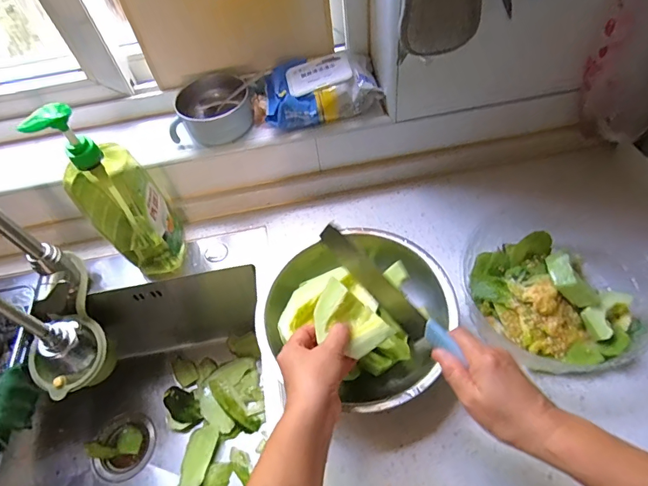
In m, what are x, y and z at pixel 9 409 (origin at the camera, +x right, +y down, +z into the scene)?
(-0.420, 0.223, 0.569)

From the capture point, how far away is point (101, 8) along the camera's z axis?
0.61 m

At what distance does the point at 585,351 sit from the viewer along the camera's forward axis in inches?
20.41

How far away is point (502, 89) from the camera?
697 millimetres

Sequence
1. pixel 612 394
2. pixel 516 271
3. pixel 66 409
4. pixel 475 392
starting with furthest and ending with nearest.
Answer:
pixel 66 409 > pixel 516 271 > pixel 612 394 > pixel 475 392

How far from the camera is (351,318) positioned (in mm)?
458

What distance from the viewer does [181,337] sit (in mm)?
858

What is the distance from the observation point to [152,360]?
0.89 meters

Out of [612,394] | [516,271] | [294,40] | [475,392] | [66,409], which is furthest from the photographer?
[66,409]

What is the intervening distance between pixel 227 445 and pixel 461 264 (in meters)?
0.49

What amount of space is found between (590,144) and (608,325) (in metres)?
0.33

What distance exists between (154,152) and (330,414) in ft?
1.61

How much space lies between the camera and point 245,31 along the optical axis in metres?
0.66

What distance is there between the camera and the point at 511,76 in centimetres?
67.5

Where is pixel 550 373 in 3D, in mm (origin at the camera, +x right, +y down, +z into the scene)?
(280, 162, 527)

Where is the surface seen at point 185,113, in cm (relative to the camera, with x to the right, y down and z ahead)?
(-21.1, -19.7, 64.6)

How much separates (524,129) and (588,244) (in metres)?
0.24

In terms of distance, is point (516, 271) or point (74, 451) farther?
point (74, 451)

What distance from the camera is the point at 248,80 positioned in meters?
0.65

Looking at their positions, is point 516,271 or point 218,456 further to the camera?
point 218,456

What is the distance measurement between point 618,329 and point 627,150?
310 mm

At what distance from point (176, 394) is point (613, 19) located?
857 mm

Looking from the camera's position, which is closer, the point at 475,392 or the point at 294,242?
the point at 475,392
